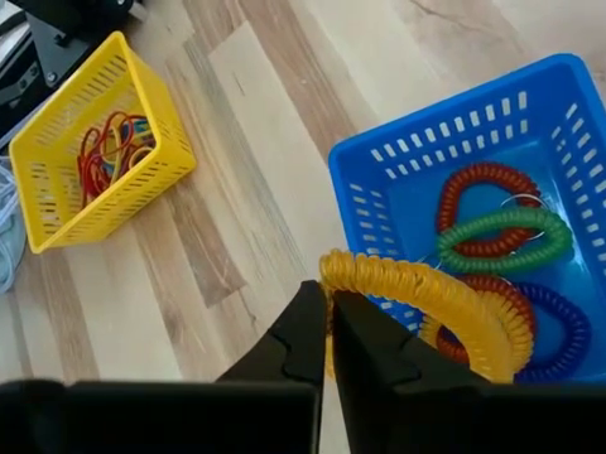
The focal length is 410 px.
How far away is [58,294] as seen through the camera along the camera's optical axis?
1.256ft

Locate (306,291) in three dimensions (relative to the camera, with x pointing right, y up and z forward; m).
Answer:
(0.001, -0.016, 0.099)

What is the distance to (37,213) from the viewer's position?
0.33m

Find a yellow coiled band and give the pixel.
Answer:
[427, 303]

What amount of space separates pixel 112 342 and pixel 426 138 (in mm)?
299

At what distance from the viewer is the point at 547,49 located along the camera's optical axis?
22.3 cm

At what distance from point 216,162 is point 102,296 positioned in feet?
0.53

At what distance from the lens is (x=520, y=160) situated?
0.723ft

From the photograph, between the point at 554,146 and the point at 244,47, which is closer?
the point at 554,146

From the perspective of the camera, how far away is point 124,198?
308mm

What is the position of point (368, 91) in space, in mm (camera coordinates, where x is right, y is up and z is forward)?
(42, 88, 267)

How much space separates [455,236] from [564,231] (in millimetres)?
49

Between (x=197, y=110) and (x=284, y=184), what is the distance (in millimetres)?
107

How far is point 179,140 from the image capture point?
31.2 centimetres

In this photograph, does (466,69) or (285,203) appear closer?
(466,69)

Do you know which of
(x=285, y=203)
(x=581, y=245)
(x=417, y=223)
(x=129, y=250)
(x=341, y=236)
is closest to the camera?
(x=581, y=245)

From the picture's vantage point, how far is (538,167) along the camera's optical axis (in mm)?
217

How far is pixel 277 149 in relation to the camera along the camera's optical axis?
293 mm
